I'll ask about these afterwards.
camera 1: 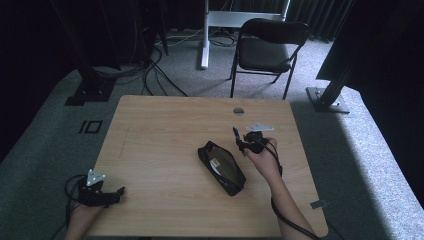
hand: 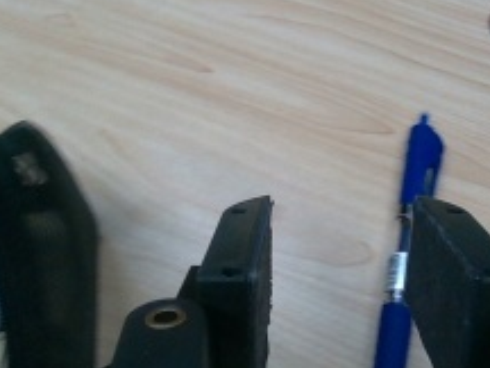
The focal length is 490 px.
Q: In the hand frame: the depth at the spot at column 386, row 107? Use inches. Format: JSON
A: {"result_in": 9.2}
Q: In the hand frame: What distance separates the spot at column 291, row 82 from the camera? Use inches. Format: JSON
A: {"result_in": 9.8}
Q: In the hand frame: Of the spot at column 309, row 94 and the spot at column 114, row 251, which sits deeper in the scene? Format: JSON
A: {"result": "spot at column 309, row 94"}
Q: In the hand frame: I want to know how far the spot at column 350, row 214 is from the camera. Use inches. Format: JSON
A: {"result_in": 7.9}
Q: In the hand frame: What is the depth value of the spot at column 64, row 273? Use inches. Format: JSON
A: {"result_in": 5.9}
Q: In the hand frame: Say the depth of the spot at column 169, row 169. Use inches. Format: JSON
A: {"result_in": 8.9}
